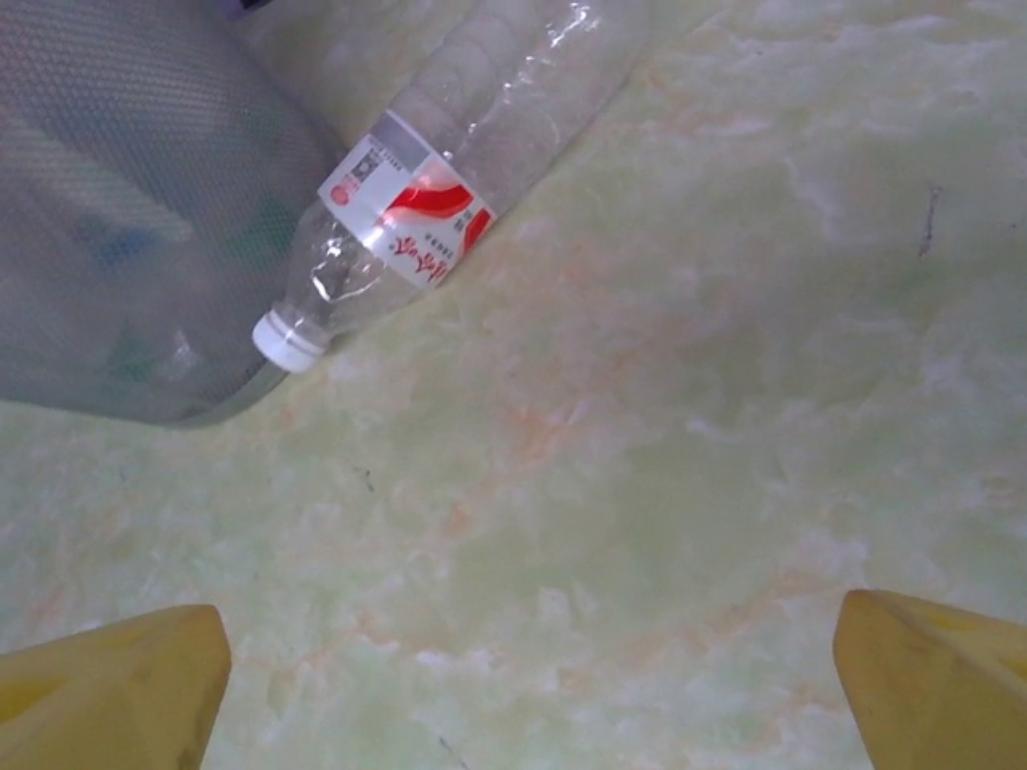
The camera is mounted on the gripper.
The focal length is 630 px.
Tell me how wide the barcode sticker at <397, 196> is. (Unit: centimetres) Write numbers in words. six centimetres
